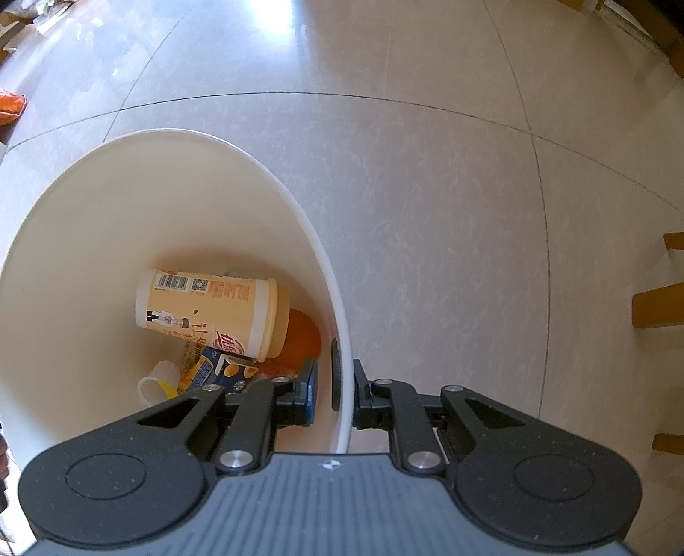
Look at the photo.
Query: Can you see whether the spot at pixel <279, 402> or the spot at pixel <477, 155> is farther from the camera?
Result: the spot at pixel <477, 155>
Query: Can you see whether the spot at pixel <222, 341> or the spot at pixel <210, 87> is farther from the camera?
Result: the spot at pixel <210, 87>
Query: Can you see whether the spot at pixel <574, 305> or the spot at pixel <348, 75> is farther from the camera?
Result: the spot at pixel <348, 75>
Query: Depth to the spot at pixel <361, 192>, please. Give it in cm. Roughly is fine.
Result: 38 centimeters
Query: What is the distance between the spot at pixel <222, 341> and the spot at pixel <348, 75>, measured point to point, in cm? Roughly is fine.
Result: 44 centimeters
